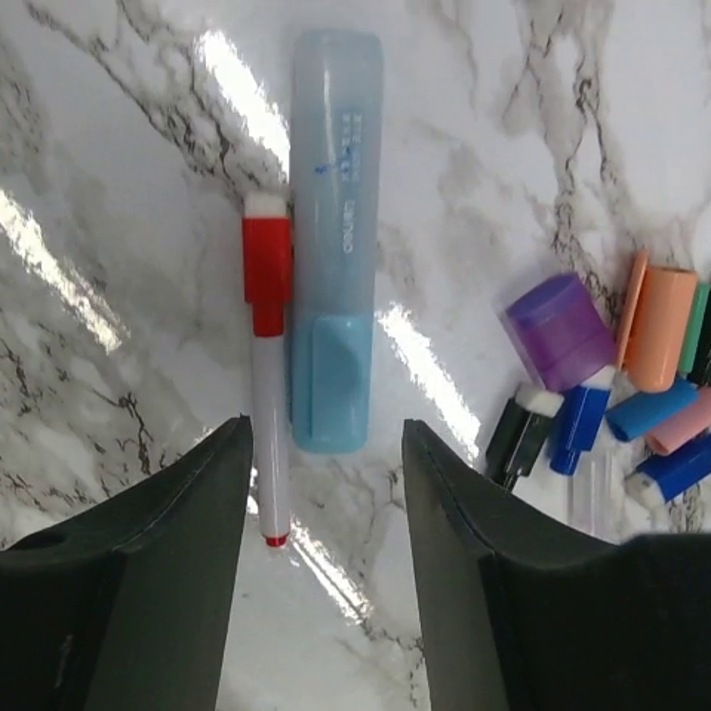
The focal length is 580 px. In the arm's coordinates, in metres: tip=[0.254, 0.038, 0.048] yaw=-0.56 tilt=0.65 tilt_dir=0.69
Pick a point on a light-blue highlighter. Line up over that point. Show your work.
Light-blue highlighter: at (339, 62)
Where the gripper would land: (313, 408)
Error right in the picture ≈ 0.010 m
Error up in the picture ≈ 0.094 m
Picture right, in the arm's axes = (cos(yaw), sin(yaw)) = (cos(-0.56), sin(-0.56)) = (0.847, -0.531)
Picture up, in the arm's axes = (-sin(yaw), cos(yaw)) = (0.531, 0.847)
Move = error right * picture right + error up * picture up = 0.010 * (0.847, -0.531) + 0.094 * (0.531, 0.847) = (0.058, 0.074) m
Target = tip + move = (0.254, 0.038) + (0.058, 0.074) = (0.312, 0.112) m
Length of the move = sqrt(0.058^2 + 0.074^2) = 0.094 m
Lined up before the move (within 0.02 m)? 0.094 >= 0.02, so no
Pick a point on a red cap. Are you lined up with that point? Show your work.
Red cap: at (267, 236)
Where the gripper would land: (313, 408)
Error right in the picture ≈ -0.012 m
Error up in the picture ≈ 0.049 m
Picture right, in the arm's axes = (cos(yaw), sin(yaw)) = (cos(-0.56), sin(-0.56)) = (0.847, -0.531)
Picture up, in the arm's axes = (-sin(yaw), cos(yaw)) = (0.531, 0.847)
Move = error right * picture right + error up * picture up = -0.012 * (0.847, -0.531) + 0.049 * (0.531, 0.847) = (0.016, 0.048) m
Target = tip + move = (0.254, 0.038) + (0.016, 0.048) = (0.270, 0.086) m
Length of the move = sqrt(0.016^2 + 0.048^2) = 0.051 m
Lined up (within 0.02 m)? 0.051 >= 0.02, so no
